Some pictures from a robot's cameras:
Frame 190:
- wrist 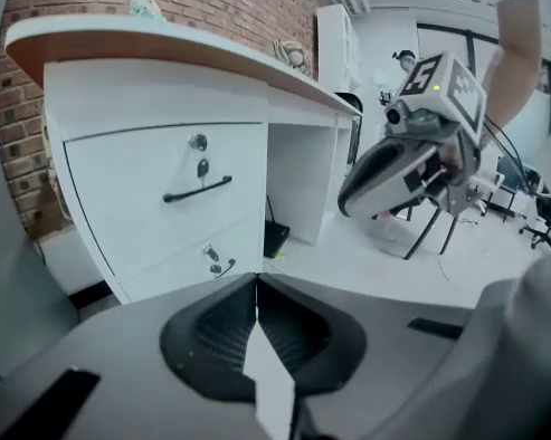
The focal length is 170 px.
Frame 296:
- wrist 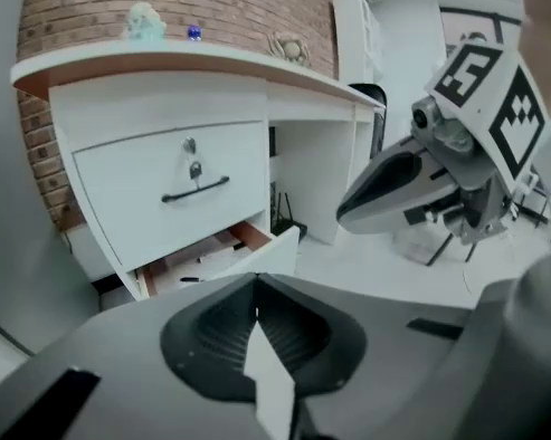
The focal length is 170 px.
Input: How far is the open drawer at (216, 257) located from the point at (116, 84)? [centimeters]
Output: Approx. 44.1 cm.
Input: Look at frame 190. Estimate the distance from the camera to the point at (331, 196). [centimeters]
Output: Approx. 112.5 cm.
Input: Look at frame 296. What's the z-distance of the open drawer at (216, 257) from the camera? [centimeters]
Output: Approx. 46.0 cm.
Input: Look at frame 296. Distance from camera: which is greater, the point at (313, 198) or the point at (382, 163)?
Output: The point at (313, 198).
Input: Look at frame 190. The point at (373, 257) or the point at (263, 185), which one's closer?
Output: The point at (263, 185).
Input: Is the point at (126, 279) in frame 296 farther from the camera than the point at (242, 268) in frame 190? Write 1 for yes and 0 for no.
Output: 0
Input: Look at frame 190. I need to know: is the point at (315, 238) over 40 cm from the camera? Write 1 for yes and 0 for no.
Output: 1
